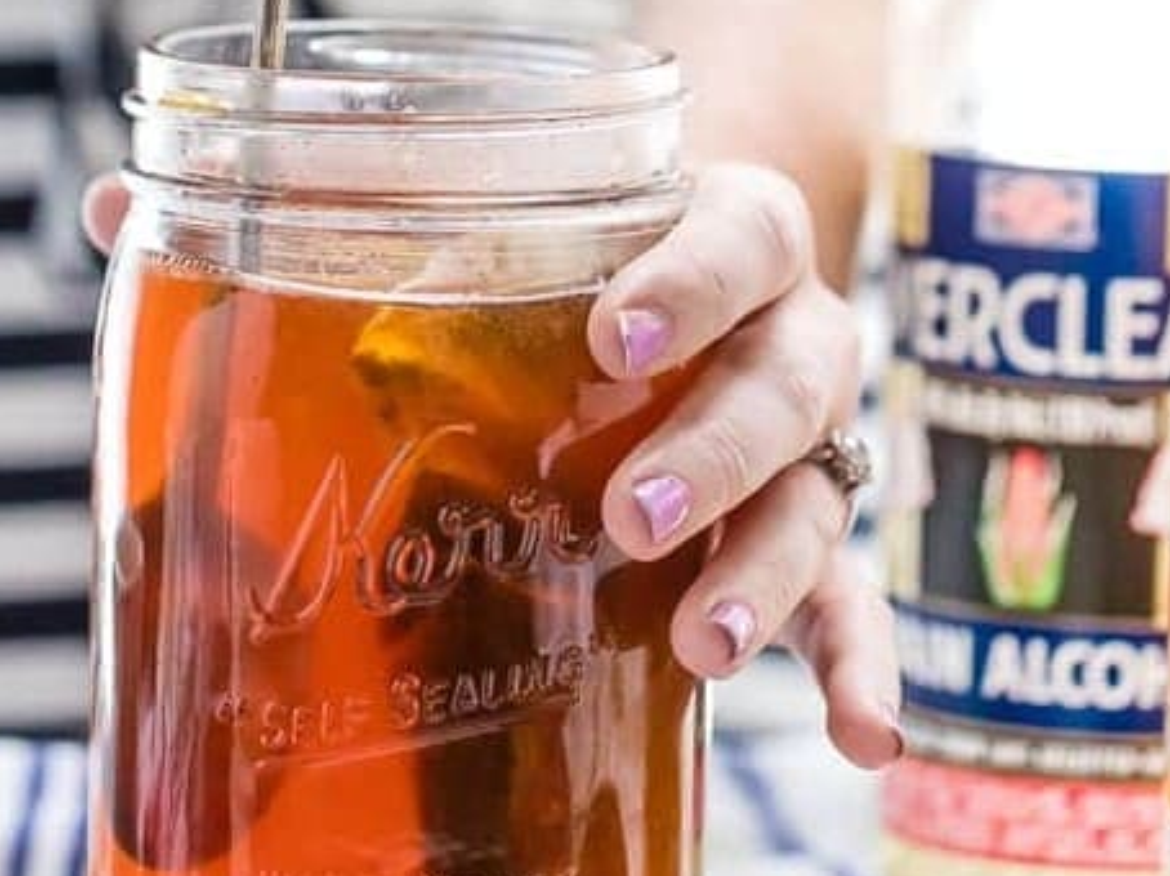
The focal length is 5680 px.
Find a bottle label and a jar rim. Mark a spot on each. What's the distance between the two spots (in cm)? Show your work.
Bottle label: at (1034, 503), depth ≈ 94.2 cm
Jar rim: at (405, 76), depth ≈ 89.4 cm
Offset in the image plane ≈ 12.5 cm
Depth offset = 94.2 - 89.4 = 4.8 cm
Distance = √(offset in the image plane² + depth offset²) = √(12.5² + 4.8²) = 13.4 cm
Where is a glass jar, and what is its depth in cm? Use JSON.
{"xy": [390, 622], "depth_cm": 83.0}
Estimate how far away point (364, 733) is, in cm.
83.1
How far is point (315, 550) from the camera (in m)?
0.830
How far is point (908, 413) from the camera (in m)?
0.968
